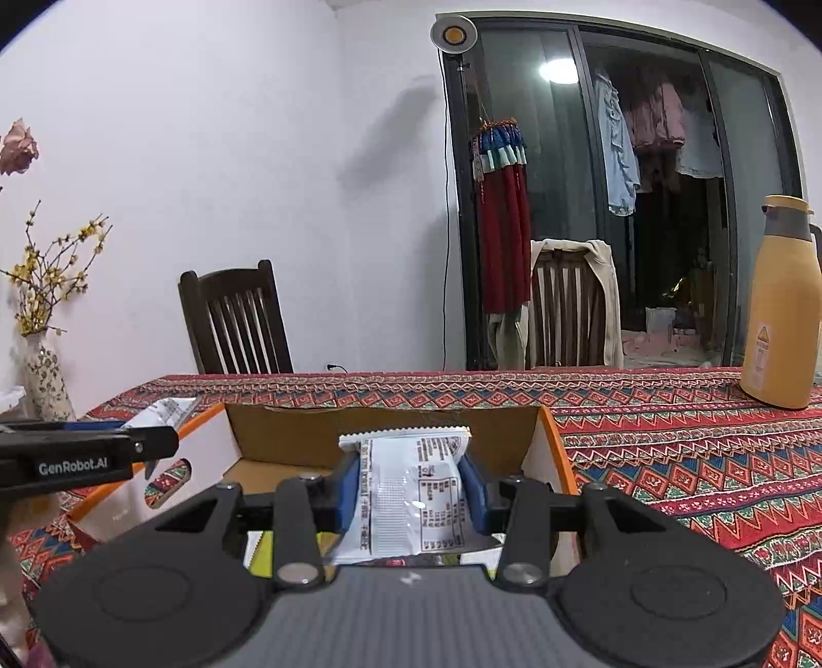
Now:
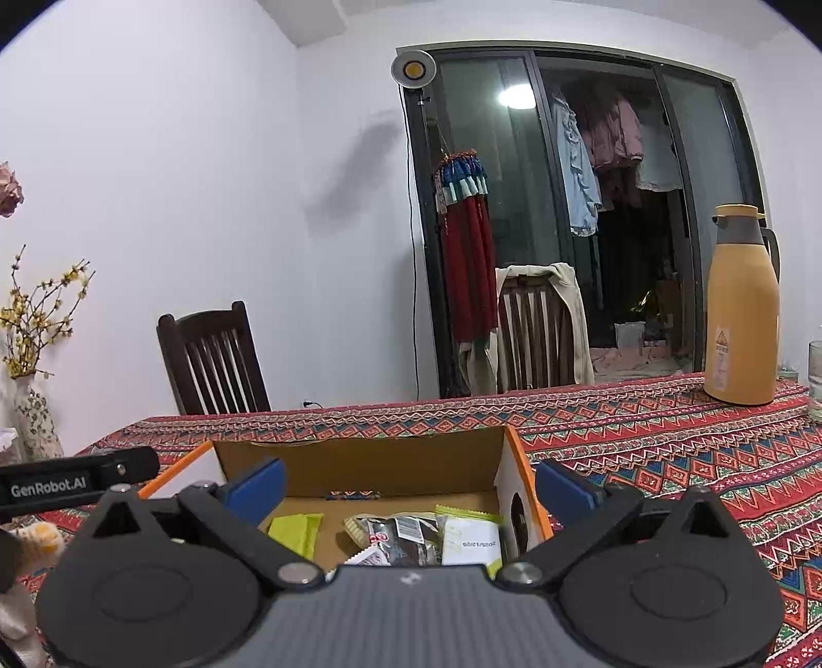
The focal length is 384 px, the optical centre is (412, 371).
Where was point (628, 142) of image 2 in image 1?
[670, 125]
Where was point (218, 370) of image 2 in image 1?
[240, 329]
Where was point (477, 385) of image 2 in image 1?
[505, 358]
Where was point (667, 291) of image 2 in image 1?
[700, 280]
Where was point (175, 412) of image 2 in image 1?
[193, 370]
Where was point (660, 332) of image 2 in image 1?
[690, 320]
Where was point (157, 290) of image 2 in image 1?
[180, 246]
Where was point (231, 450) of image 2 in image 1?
[244, 413]
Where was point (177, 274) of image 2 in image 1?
[202, 230]
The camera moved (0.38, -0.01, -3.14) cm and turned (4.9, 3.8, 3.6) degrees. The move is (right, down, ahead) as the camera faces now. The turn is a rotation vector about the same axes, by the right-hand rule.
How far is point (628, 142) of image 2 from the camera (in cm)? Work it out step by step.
Same point in image 1: (670, 125)
Lens distortion: too large to triangulate
Estimated depth: about 199.3 cm
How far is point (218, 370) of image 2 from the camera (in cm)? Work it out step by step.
Same point in image 1: (240, 329)
Lens distortion: too large to triangulate
Estimated depth: about 103.4 cm
